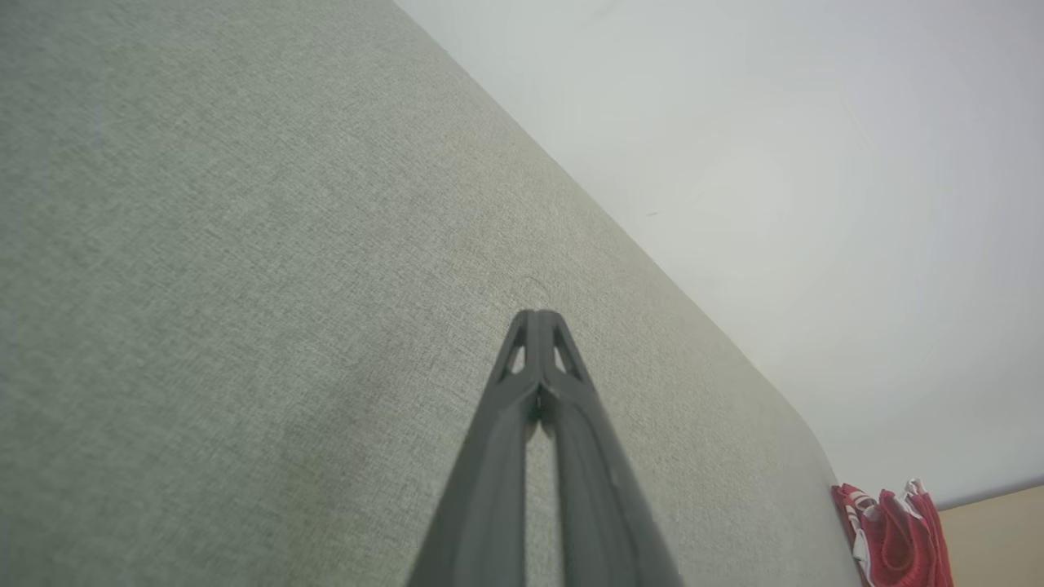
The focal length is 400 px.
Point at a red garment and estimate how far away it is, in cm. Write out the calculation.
Location: (893, 528)
Edges: (852, 546), (939, 524)
Size in pixels = √((939 − 852)² + (546 − 524)²) = 90 px
Physical size ≈ 9.1 cm
Depth = focal length × physical size / size in pixels = 400 × 9.1 / 90 = 40.4 cm
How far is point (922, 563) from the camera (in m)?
0.390
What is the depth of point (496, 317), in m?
0.213
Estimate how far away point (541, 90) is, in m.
0.571
